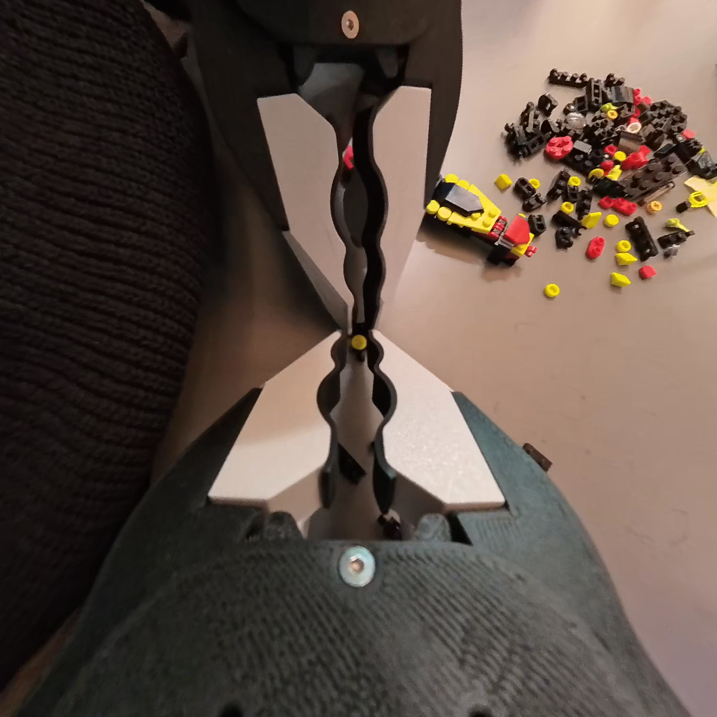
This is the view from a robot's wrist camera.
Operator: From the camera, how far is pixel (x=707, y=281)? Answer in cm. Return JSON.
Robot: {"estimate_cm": 20}
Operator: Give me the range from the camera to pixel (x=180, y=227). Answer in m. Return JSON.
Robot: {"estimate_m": 0.12}
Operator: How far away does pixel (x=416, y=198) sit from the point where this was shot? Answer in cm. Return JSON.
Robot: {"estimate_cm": 13}
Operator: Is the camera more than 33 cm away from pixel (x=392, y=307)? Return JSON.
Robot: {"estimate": false}
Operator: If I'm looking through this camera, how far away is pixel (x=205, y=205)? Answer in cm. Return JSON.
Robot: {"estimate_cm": 13}
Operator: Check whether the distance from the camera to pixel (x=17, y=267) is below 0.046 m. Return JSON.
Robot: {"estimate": false}
